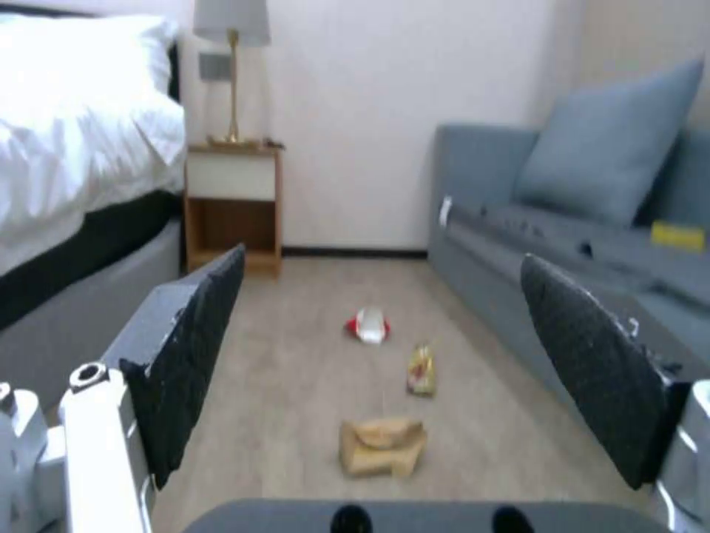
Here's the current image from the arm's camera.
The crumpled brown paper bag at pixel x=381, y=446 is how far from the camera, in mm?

Its depth is about 738 millimetres.

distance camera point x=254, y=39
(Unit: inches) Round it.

Its depth is about 63 inches.

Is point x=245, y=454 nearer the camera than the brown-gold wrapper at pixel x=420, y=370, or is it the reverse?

The nearer one is point x=245, y=454.

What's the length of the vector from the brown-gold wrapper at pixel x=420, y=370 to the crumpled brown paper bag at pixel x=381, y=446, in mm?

Close to 334 millimetres.

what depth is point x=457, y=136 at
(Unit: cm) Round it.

That's 185 centimetres.

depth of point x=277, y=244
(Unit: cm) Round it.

166 centimetres or so.

